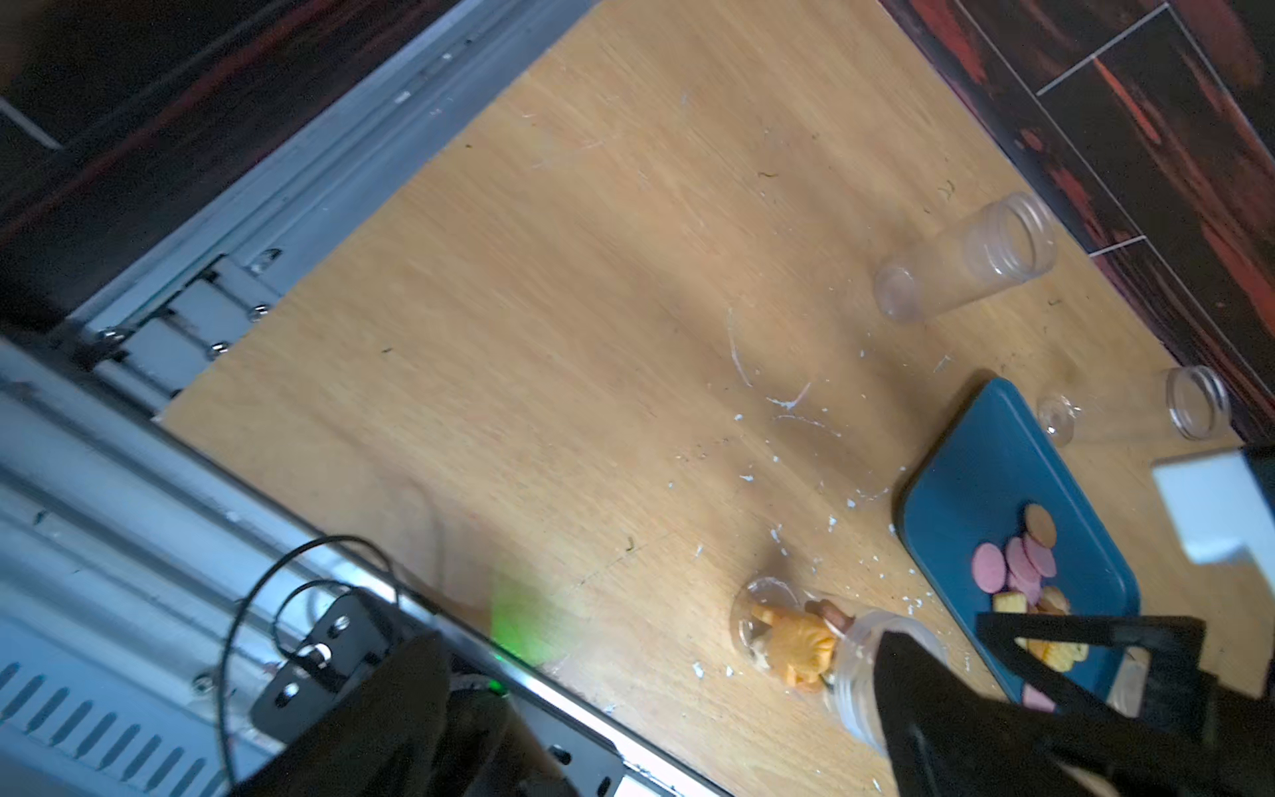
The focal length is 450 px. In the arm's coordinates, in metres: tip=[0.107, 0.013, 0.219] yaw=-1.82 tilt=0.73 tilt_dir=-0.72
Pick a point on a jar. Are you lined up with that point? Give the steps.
Jar: at (807, 635)
Spot straight below the gripper: (530, 540)
Gap right in the image ≈ 0.153 m
Gap up in the image ≈ -0.050 m
Image right, in the arm's axes = (cos(yaw), sin(yaw)) = (cos(-1.82), sin(-1.82)) = (-0.247, -0.969)
Image up, in the arm's axes = (-sin(yaw), cos(yaw)) = (0.969, -0.247)
Move = gap right × image right + gap up × image up = 0.153 × (-0.247, -0.969) + (-0.050) × (0.969, -0.247) = (-0.086, -0.136) m
Target = tip + move = (0.107, 0.013) + (-0.086, -0.136) = (0.021, -0.123) m
Distance to move = √((-0.086)² + (-0.136)²) = 0.161 m
Lined up (within 0.02 m)? 0.161 ≥ 0.02, so no
